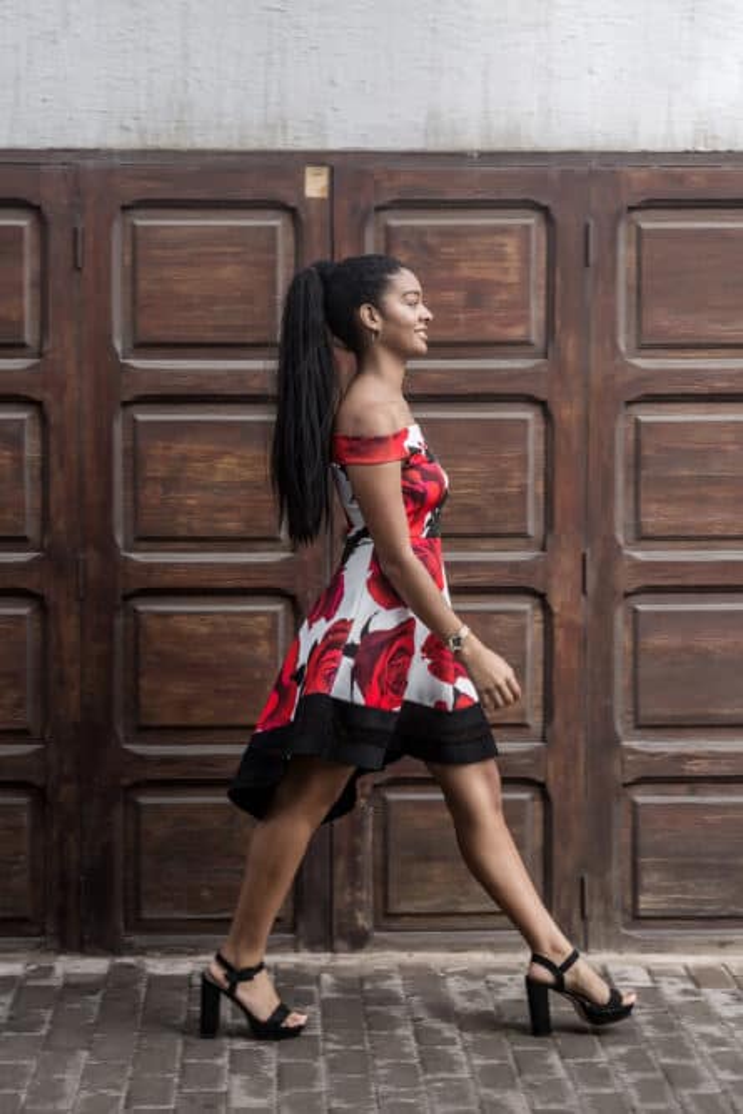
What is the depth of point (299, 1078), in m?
4.773
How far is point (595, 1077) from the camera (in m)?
4.758
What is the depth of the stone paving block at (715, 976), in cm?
568.4
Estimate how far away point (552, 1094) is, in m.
4.645
